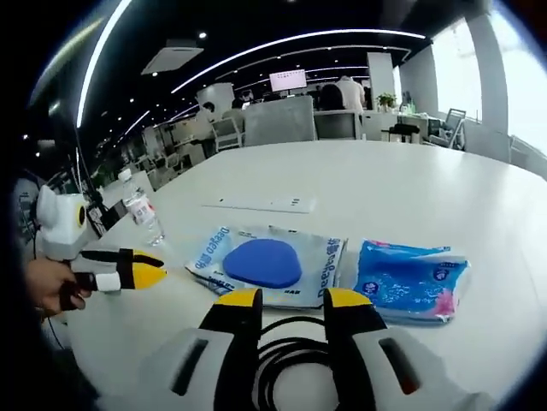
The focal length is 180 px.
Prompt: So how far away from us is the surface at x=419, y=316 in this picture? (Unit: cm)
Response: 13.0

Prompt: The surface at x=313, y=74 vs the surface at x=332, y=231, which is nearer the lens?
Response: surface at x=332, y=231

Prompt: In this photo, does the surface at x=227, y=219 lie less than 20 cm from the point the shot was taken from?
Response: Nope

